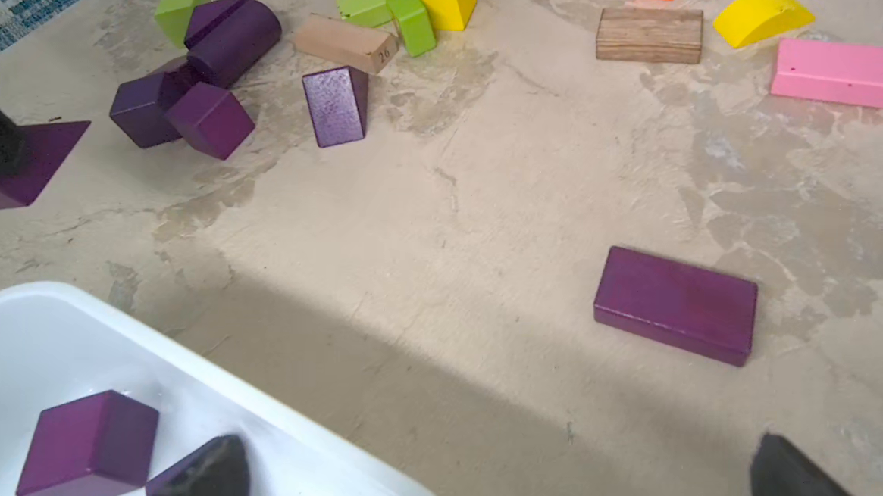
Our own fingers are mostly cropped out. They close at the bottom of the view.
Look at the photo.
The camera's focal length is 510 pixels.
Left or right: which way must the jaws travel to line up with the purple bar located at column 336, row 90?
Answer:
The answer is left.
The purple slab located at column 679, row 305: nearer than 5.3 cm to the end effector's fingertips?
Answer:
Nope
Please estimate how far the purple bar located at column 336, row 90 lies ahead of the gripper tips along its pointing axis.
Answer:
22.9 cm forward.
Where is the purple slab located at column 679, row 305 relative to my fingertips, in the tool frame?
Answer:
Move 6.9 cm right, 4.3 cm down and 9.9 cm forward.
